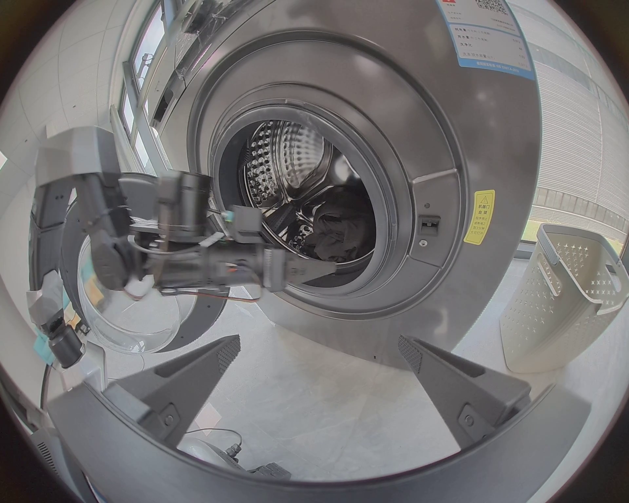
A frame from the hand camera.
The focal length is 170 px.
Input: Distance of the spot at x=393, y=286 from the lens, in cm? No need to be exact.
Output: 22 centimetres
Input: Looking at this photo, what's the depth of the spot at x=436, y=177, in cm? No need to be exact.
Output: 12 centimetres
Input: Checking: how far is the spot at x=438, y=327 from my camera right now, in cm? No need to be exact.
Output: 22 centimetres
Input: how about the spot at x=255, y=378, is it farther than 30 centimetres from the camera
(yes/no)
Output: yes
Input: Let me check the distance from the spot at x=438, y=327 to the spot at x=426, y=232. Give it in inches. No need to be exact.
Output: 7 inches
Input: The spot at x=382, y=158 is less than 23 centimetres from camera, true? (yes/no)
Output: yes
